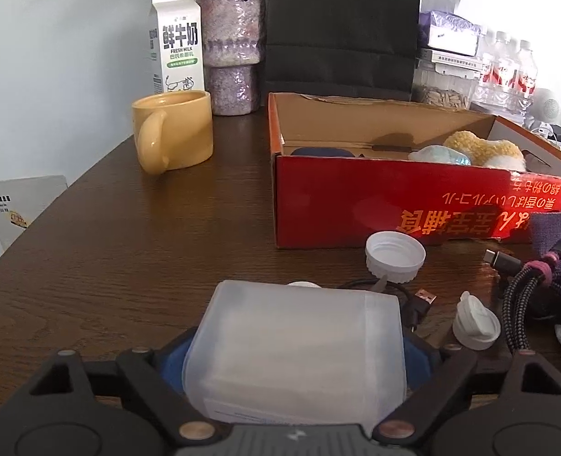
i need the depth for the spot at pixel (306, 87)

The spot at pixel (306, 87) has a depth from the camera of 54.8 centimetres.

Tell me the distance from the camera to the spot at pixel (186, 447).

The scene depth at the spot at pixel (186, 447) is 5.2 centimetres.

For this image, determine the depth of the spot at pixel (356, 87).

The range from the camera to the spot at pixel (356, 87) is 54.0 centimetres.

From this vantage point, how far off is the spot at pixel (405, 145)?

The camera sees the spot at pixel (405, 145) at a depth of 43.2 centimetres.

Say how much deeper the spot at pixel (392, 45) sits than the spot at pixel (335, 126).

Relative to the camera, the spot at pixel (392, 45) is deeper than the spot at pixel (335, 126) by 7.6 centimetres.

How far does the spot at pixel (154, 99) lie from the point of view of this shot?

The spot at pixel (154, 99) appears at a camera distance of 39.0 centimetres.

